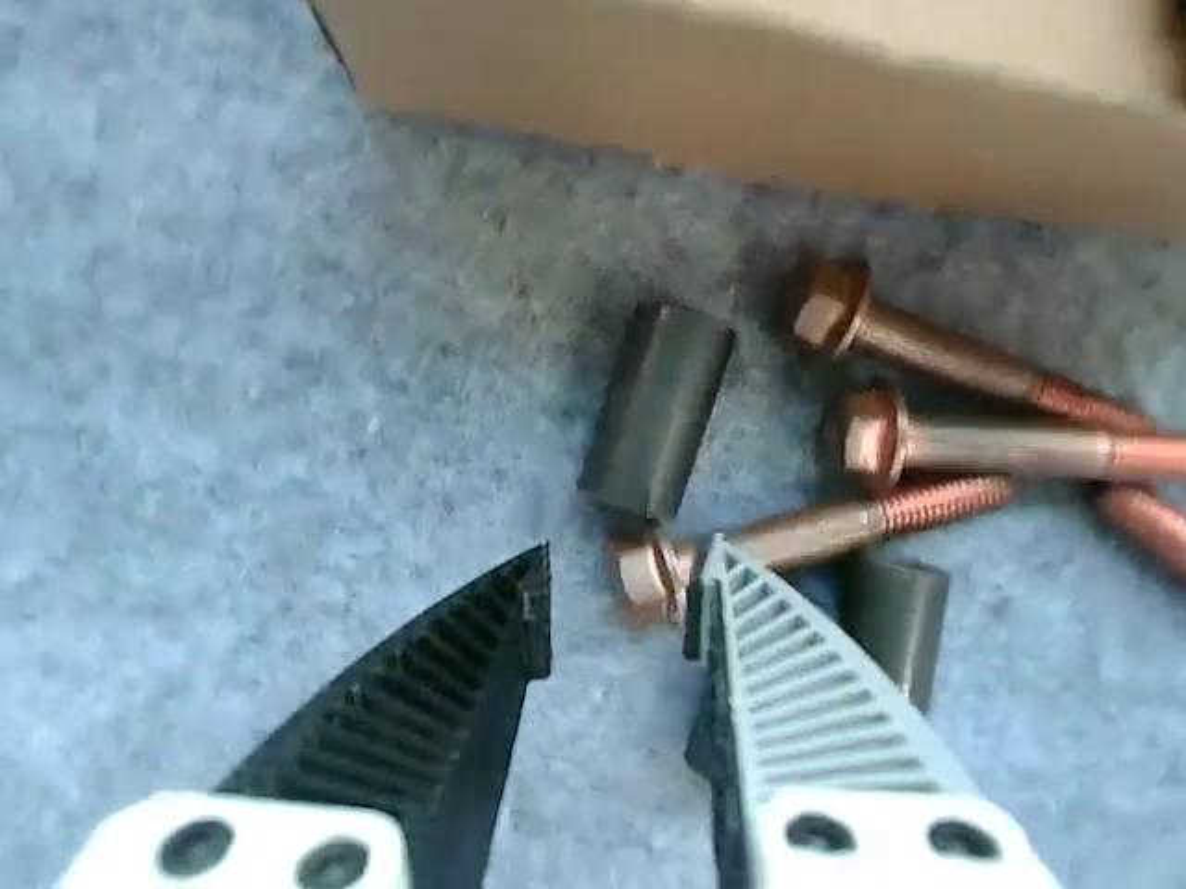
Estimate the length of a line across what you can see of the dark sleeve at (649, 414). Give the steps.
True size ≈ 1.6 cm
Edge pixels: (605, 399), (703, 433)
Size in pixels = √((703 - 605)² + (433 - 399)²) = 104 px
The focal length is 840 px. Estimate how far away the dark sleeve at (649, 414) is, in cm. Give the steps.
Depth = focal length × true size / size in pixels = 840 × 1.6 / 104 = 12.9 cm
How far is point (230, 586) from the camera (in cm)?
13.3
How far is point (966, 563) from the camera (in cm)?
14.9
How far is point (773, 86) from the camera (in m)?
0.101
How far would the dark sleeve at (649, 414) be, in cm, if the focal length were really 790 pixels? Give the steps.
Depth = focal length × true size / size in pixels = 790 × 1.6 / 104 = 12.2 cm
